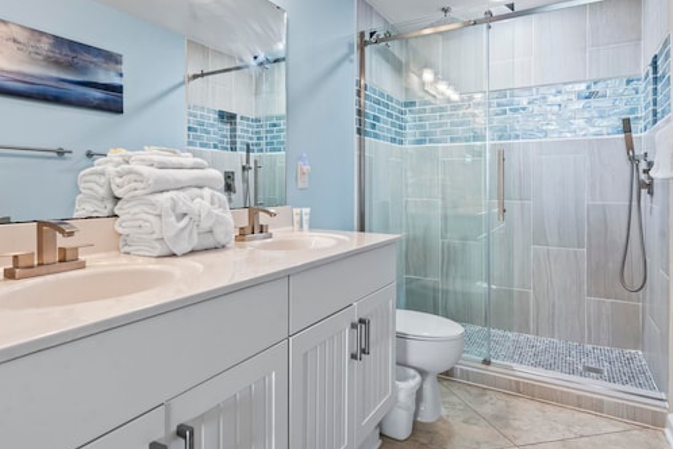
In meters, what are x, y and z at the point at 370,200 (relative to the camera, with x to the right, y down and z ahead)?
(0.21, -0.14, 2.82)

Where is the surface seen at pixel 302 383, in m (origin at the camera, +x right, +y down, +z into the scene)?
(-0.09, 0.42, 1.19)

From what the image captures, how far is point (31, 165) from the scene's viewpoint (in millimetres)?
1068

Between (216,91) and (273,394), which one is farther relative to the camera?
(216,91)

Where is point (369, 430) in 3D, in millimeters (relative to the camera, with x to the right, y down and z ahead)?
(115, 739, 1614)

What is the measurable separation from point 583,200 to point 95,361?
9.98ft

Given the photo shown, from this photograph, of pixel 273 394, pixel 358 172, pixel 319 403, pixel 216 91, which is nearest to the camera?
pixel 273 394

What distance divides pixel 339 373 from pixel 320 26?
1784 mm

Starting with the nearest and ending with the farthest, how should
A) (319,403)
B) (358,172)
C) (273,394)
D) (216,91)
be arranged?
(273,394), (319,403), (216,91), (358,172)

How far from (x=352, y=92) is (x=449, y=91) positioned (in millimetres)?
593

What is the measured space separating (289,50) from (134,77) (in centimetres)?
94

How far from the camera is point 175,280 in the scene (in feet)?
3.15

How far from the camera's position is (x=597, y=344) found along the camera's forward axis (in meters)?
2.97

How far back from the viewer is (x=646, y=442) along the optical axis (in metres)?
1.95

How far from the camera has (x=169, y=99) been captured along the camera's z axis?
1.45 meters

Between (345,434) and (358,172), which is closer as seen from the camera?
(345,434)

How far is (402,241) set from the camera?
9.82 ft

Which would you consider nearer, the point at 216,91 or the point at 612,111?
the point at 216,91

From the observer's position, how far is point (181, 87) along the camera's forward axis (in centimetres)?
150

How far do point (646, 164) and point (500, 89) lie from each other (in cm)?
100

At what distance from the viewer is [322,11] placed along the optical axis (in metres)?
2.38

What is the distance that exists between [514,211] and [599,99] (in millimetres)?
826

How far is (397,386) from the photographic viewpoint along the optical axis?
193cm
